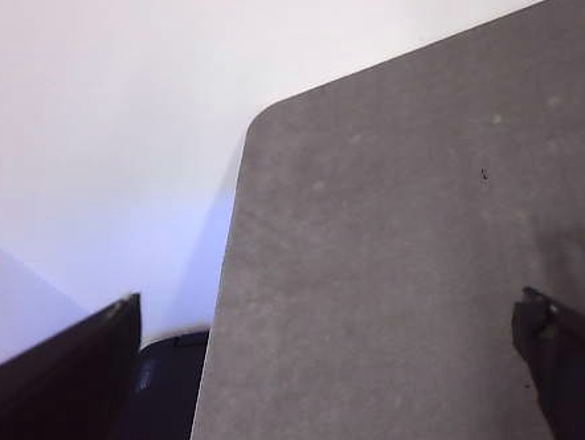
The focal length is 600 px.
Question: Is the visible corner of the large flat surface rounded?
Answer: Yes, the visible corner is rounded.

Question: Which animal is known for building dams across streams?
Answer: The beaver

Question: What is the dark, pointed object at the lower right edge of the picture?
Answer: A gripper finger

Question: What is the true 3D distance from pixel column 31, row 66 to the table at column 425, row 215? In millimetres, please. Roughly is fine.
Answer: about 616 mm

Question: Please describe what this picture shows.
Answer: The picture shows a flat grey surface with a rounded corner against a pale background, with two dark gripper fingers at the lower edges and part of a dark object at the lower left.

